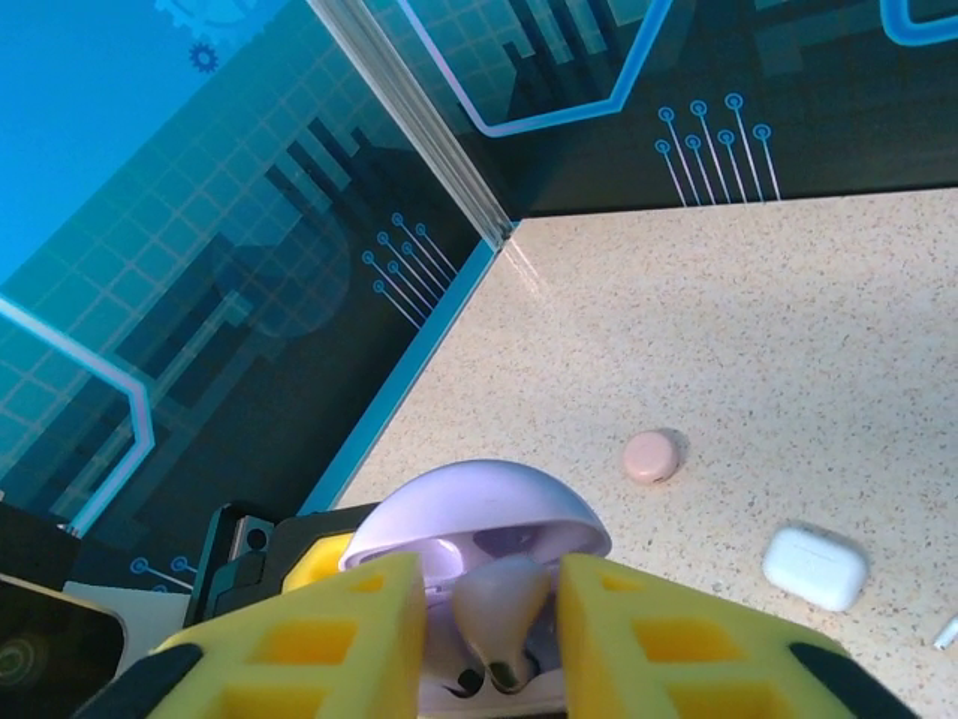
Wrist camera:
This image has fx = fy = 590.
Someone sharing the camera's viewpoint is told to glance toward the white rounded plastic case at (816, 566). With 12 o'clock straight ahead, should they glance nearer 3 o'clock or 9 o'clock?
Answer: 3 o'clock.
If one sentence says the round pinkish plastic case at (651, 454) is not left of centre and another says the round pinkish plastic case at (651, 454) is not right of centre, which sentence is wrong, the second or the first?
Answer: The second.
